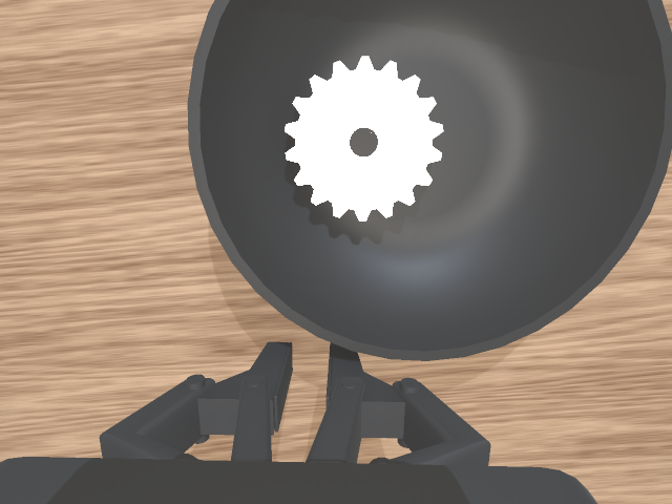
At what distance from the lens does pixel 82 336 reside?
0.459 ft

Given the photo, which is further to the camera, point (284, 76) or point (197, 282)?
point (197, 282)

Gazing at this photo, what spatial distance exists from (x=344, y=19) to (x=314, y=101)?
0.083 ft

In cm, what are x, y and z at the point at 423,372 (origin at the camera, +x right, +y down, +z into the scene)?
(3.2, 4.4, 14.2)

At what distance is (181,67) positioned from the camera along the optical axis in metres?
0.121

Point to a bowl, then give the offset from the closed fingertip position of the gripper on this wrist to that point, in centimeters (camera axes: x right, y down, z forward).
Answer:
(500, 187), offset (6.0, -5.5, -0.3)

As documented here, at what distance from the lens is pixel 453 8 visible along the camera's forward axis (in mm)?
111

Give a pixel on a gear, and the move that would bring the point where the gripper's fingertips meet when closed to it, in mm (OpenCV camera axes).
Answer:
(376, 113), offset (19, -73, -17)

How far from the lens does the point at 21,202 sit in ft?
0.427

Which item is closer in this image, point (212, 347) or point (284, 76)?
point (284, 76)

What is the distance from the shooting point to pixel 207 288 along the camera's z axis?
0.136 metres

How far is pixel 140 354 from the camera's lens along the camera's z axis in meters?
0.141

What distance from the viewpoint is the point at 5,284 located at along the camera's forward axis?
0.136 m

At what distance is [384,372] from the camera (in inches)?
5.58

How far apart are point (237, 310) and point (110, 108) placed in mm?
77

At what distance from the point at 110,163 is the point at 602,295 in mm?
171

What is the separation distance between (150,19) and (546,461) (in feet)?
0.674

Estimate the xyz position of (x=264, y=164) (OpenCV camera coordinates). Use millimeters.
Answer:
(-21, -26, 115)
